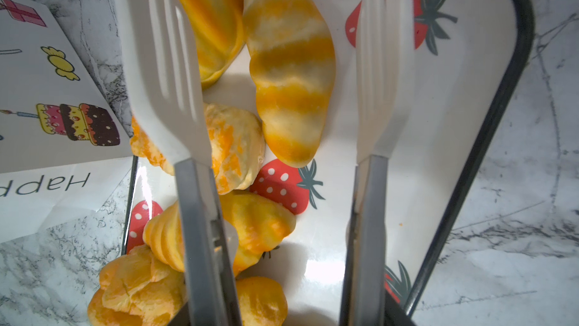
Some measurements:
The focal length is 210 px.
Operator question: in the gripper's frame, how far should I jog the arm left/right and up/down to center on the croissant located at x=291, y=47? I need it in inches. left: 0.3 inches; up: 3.4 inches
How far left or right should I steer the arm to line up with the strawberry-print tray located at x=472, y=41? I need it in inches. right: 3.9 inches
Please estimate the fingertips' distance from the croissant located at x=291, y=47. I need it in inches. 4.7 inches
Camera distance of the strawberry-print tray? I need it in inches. 4.9 inches
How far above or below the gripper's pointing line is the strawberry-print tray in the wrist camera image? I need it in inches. up: 3.5 inches
